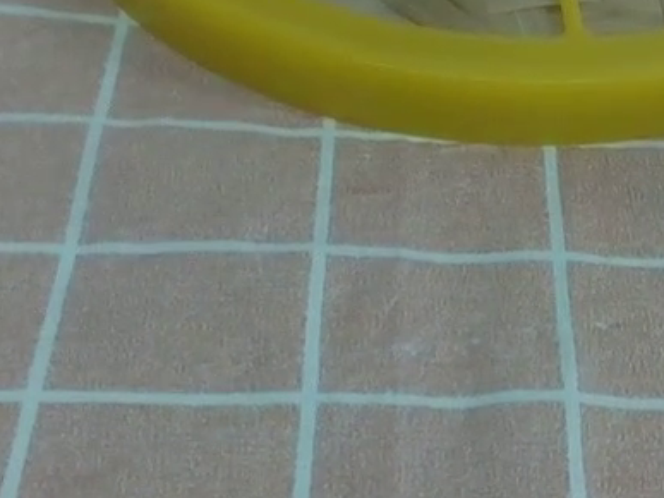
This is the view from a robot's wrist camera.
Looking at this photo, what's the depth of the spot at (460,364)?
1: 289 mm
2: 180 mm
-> 1
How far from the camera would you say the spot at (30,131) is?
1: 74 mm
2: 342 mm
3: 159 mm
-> 2
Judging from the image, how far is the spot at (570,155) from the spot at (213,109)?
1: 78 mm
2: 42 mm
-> 1
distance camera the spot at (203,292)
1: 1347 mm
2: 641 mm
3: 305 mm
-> 3
